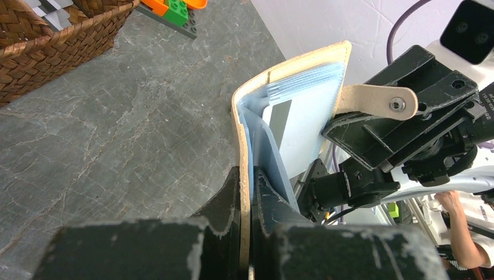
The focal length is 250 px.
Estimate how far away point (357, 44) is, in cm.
62.7
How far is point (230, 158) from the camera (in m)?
0.372
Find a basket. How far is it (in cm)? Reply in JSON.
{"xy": [42, 52], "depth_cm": 17.1}
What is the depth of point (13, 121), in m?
0.198
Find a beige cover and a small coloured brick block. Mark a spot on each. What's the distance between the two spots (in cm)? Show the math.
Beige cover: pixel (364, 98), depth ≈ 17.9 cm
Small coloured brick block: pixel (175, 16), depth ≈ 36.0 cm
Offset across the image ≈ 24.1 cm
Depth offset = 36.0 - 17.9 = 18.1 cm
Total distance = sqrt(offset across the image^2 + depth offset^2) = sqrt(24.1^2 + 18.1^2) = 30.1 cm
